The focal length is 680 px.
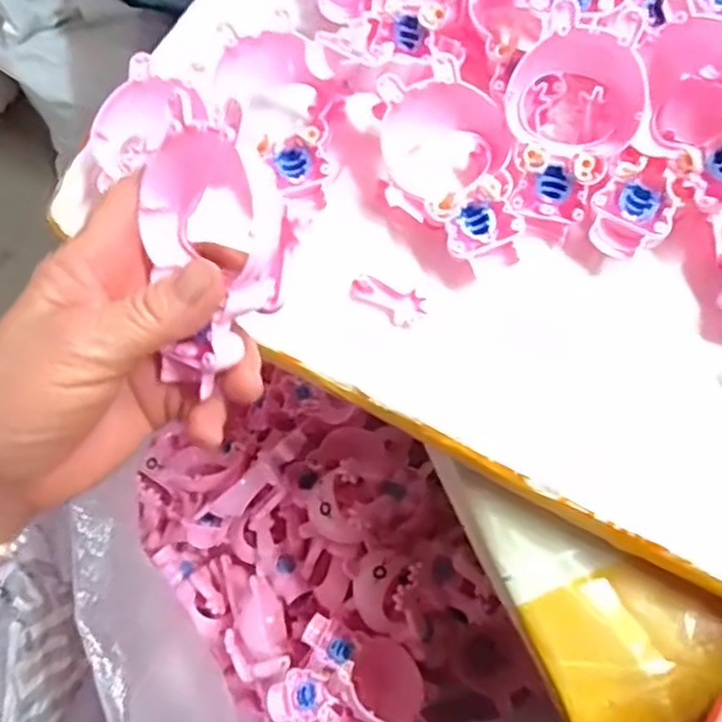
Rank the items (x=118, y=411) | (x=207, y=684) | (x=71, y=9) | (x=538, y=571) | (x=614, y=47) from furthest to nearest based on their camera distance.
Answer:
(x=71, y=9) → (x=207, y=684) → (x=538, y=571) → (x=614, y=47) → (x=118, y=411)

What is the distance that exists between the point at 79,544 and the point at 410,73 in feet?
1.14

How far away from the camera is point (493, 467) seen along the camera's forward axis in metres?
0.30

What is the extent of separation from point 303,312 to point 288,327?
11 millimetres

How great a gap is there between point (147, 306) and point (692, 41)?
269 mm

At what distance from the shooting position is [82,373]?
0.718 feet

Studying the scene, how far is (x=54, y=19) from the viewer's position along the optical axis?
939 mm

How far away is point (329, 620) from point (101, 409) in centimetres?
32.2

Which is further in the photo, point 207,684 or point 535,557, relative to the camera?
point 207,684

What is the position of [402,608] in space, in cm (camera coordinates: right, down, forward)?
(2.9, 17.5, 48.6)

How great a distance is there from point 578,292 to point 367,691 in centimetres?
34.5

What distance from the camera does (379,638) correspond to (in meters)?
0.51

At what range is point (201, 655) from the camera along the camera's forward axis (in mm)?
507

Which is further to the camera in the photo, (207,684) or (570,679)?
(207,684)

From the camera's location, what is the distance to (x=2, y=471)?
0.23 meters

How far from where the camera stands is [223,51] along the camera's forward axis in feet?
1.10

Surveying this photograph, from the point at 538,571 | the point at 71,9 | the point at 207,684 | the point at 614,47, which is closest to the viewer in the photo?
the point at 614,47

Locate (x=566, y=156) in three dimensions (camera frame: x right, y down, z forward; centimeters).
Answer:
(9.8, -9.7, 31.8)

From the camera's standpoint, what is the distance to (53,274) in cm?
23.5

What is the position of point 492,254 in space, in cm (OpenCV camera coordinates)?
(6.2, -5.0, 31.7)

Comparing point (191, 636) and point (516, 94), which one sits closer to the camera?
point (516, 94)

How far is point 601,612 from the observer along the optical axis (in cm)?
30.7

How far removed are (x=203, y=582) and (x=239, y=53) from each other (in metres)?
0.41
